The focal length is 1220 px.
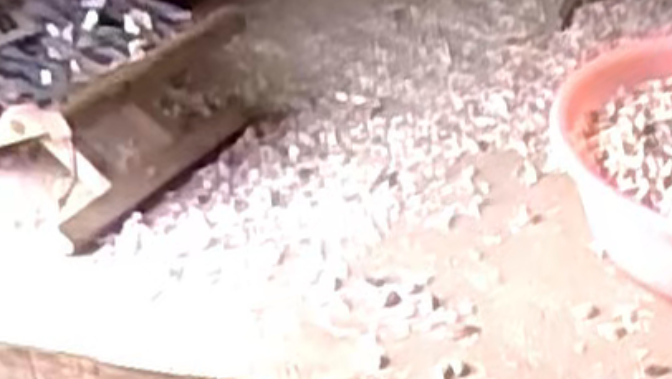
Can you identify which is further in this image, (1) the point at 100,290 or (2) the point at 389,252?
(1) the point at 100,290

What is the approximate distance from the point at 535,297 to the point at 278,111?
38.2 centimetres

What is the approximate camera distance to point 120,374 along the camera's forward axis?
486 millimetres

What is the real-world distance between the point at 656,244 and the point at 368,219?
282 millimetres

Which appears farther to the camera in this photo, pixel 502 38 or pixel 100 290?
pixel 502 38

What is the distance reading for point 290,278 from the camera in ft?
3.684

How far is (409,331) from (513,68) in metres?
0.631

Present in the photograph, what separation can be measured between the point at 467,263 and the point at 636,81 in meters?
0.243

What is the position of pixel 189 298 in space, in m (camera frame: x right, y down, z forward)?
(-0.133, 0.100, 1.131)

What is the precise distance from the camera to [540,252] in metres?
1.173

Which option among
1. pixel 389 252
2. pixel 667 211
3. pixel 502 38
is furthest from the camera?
pixel 502 38

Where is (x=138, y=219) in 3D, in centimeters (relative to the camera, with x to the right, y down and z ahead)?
(-19.0, 2.9, 120.0)

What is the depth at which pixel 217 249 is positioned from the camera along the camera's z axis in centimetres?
112.8

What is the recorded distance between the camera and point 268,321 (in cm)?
113.8

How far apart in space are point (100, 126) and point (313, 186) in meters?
0.214

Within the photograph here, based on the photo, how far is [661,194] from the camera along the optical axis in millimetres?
1015

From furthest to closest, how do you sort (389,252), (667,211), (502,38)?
(502,38)
(389,252)
(667,211)

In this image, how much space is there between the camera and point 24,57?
1.168 m

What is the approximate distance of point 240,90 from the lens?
1277 millimetres

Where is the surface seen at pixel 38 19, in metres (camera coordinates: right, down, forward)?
(-0.282, -0.162, 1.203)

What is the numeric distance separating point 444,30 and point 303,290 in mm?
468

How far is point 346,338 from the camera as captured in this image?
1.143 meters
